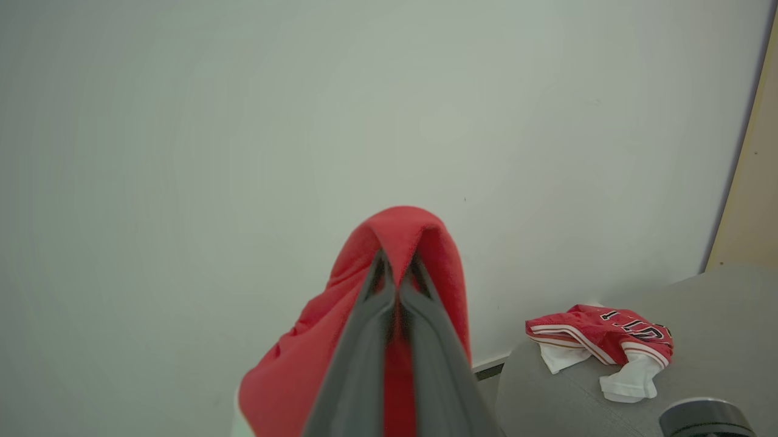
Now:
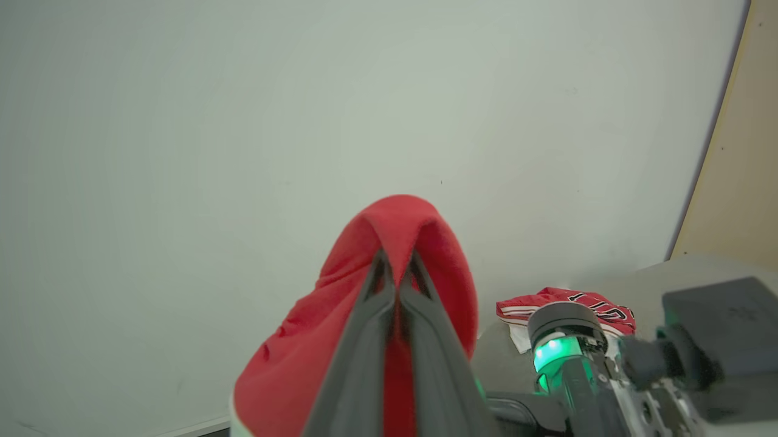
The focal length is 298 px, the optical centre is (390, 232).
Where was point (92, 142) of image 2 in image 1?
[137, 173]
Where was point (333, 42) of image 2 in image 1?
[358, 70]
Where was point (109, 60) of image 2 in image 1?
[152, 97]
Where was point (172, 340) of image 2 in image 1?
[207, 359]
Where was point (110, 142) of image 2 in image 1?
[153, 173]
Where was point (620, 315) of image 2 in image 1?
[656, 334]
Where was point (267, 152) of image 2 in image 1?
[297, 177]
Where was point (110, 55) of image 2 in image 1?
[153, 93]
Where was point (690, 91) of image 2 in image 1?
[718, 97]
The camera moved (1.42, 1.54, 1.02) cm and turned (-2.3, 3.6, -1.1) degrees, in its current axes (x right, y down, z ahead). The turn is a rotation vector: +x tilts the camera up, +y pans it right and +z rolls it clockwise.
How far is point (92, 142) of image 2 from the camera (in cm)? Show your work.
Same point in image 1: (137, 173)
Lens distortion: too large to triangulate
Depth by eye ~ 44.1 cm
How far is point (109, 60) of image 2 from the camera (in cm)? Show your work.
Same point in image 1: (152, 97)
Lens distortion: too large to triangulate
Depth by eye ~ 42.2 cm
